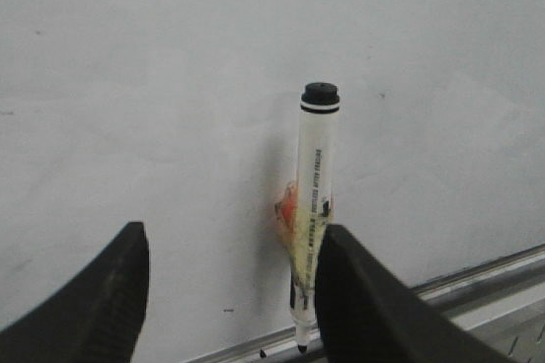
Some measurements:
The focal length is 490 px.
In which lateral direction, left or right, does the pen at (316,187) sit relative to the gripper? Confirmed: right.
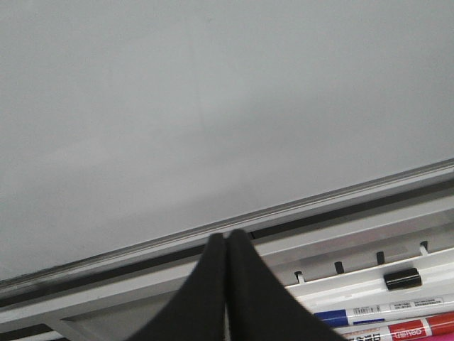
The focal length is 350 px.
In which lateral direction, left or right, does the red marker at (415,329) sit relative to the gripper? Confirmed: right.
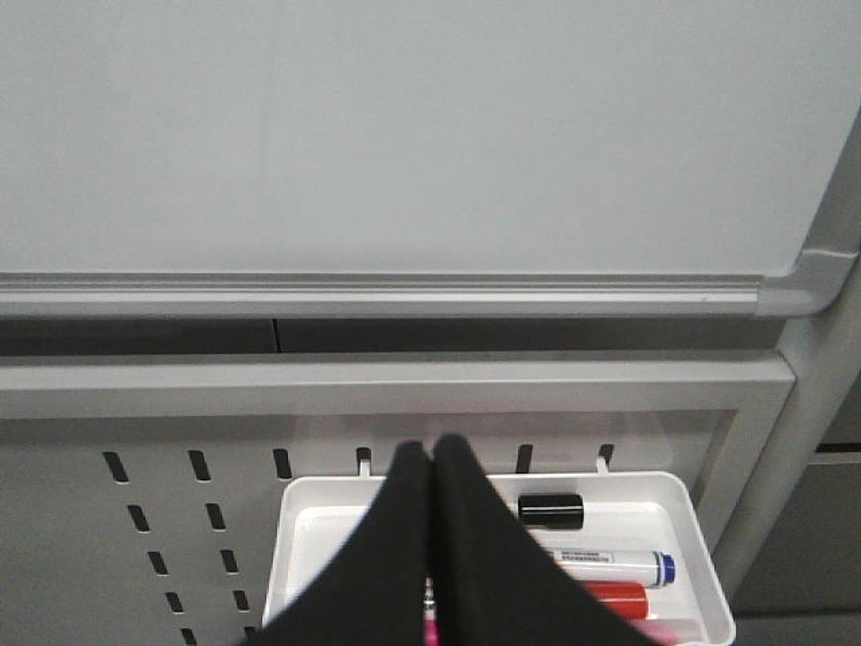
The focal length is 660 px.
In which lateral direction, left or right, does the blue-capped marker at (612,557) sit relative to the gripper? Confirmed: right.
